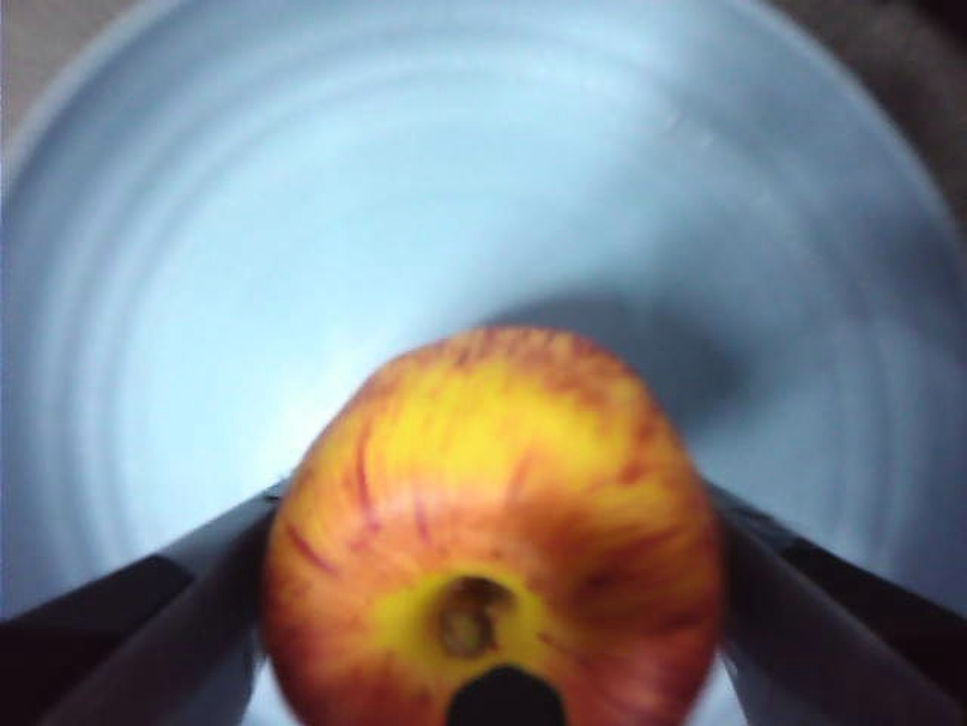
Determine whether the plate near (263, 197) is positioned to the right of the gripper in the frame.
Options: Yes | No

No

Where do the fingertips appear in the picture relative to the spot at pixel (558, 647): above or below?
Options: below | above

above

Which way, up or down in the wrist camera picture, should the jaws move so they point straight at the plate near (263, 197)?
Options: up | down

up

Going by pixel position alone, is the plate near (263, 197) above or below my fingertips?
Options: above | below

above

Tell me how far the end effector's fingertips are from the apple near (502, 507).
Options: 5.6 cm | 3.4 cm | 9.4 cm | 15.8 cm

5.6 cm

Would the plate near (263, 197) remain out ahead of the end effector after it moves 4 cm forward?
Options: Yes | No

No

